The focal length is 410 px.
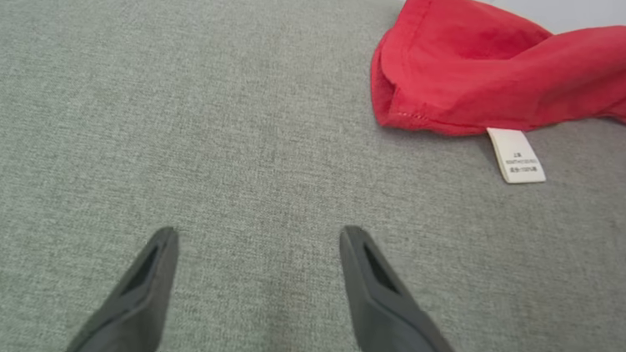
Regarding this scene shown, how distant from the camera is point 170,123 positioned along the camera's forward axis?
0.617 feet

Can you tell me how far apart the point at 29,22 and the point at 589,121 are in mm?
355

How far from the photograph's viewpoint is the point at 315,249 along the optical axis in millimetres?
166

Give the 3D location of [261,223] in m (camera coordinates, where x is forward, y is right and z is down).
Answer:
(0.166, -0.022, 0.020)

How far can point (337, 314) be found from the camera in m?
0.15

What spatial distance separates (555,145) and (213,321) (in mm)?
221

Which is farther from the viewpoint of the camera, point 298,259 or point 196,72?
point 196,72

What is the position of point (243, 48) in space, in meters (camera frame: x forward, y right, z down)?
(0.247, -0.042, -0.077)

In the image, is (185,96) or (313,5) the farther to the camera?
(313,5)

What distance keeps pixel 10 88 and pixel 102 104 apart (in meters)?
0.05

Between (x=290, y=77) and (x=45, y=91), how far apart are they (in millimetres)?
128

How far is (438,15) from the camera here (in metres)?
0.32

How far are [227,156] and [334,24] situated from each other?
0.555ft

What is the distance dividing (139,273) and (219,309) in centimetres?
6.4

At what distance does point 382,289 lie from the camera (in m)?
0.08

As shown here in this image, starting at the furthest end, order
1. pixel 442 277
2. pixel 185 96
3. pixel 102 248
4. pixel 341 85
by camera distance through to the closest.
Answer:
pixel 341 85 > pixel 185 96 > pixel 442 277 > pixel 102 248

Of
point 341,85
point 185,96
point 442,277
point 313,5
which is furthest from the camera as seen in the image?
point 313,5

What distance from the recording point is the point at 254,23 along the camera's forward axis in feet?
0.91

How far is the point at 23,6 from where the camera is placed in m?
0.23

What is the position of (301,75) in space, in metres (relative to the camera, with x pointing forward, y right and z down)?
(0.241, -0.008, -0.058)

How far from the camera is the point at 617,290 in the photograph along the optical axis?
19.6 centimetres

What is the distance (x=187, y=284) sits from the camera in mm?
143

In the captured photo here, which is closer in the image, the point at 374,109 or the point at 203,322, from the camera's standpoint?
the point at 203,322
